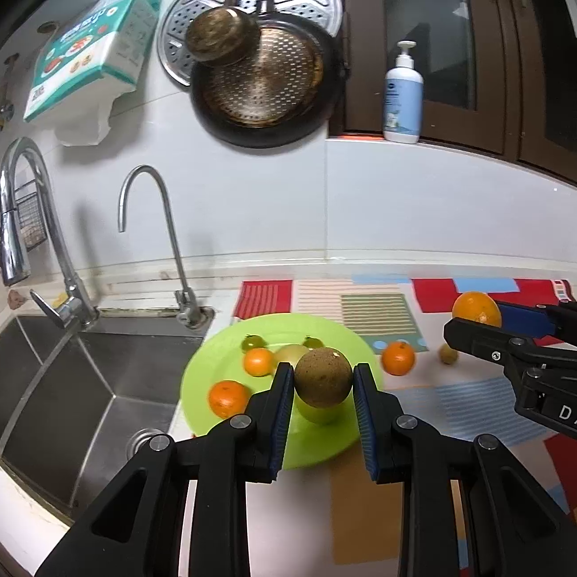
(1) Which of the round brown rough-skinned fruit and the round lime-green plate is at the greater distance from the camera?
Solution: Of the round brown rough-skinned fruit and the round lime-green plate, the more remote from the camera is the round lime-green plate.
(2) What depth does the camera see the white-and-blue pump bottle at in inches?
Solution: The white-and-blue pump bottle has a depth from the camera of 13 inches.
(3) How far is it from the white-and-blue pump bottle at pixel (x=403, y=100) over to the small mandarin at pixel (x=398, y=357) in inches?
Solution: In the real scene, the white-and-blue pump bottle and the small mandarin are separated by 15 inches, point to point.
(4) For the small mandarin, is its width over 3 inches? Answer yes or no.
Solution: no
